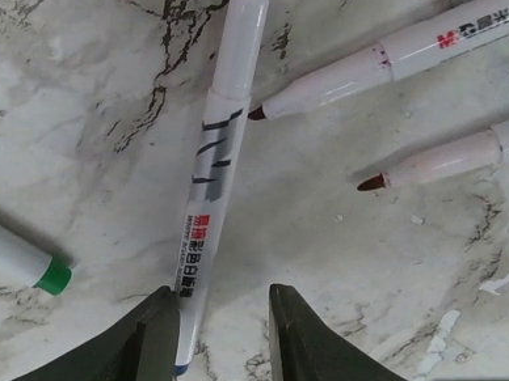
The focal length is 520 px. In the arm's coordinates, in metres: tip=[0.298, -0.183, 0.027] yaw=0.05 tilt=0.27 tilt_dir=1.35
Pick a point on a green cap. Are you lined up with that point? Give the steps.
Green cap: pixel (54, 280)
Where the gripper would land: (221, 273)
Gap right in the image ≈ -0.047 m
Gap up in the image ≈ 0.008 m
Image right, in the arm's axes = (cos(yaw), sin(yaw)) = (cos(0.05), sin(0.05)) = (0.999, 0.050)
Image up, in the arm's axes = (-sin(yaw), cos(yaw)) = (-0.050, 0.999)
Move = gap right · image right + gap up · image up = -0.047 · (0.999, 0.050) + 0.008 · (-0.050, 0.999) = (-0.047, 0.006) m
Goal = tip + move = (0.298, -0.183) + (-0.047, 0.006) = (0.251, -0.177) m
Length of the move = √((-0.047)² + 0.006²) = 0.047 m
Lined up (within 0.02 m)? 0.047 ≥ 0.02, so no
